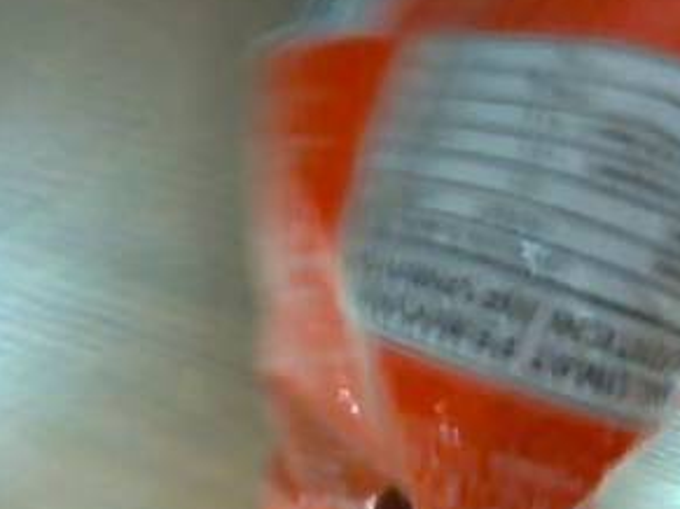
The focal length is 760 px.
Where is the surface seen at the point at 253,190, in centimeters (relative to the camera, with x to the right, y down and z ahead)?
(-1.8, -1.4, 16.4)

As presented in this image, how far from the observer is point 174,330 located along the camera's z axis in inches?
7.15

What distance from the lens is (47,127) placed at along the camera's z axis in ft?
0.567

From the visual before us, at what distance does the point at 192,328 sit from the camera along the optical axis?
7.08 inches

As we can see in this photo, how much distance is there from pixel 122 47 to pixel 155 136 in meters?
0.019

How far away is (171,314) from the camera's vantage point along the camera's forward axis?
7.10 inches

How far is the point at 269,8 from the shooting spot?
0.492 ft

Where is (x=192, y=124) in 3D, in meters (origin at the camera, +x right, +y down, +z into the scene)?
(-0.030, -0.027, 0.163)

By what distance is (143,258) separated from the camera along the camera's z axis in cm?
17.7

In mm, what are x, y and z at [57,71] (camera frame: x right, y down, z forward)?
(-59, -39, 168)

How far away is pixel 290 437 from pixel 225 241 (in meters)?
0.048

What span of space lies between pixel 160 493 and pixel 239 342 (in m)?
0.052

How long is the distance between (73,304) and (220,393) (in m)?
0.040

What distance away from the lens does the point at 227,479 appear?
19.2 centimetres

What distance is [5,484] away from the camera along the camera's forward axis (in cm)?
21.3

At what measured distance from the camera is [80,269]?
0.183 metres
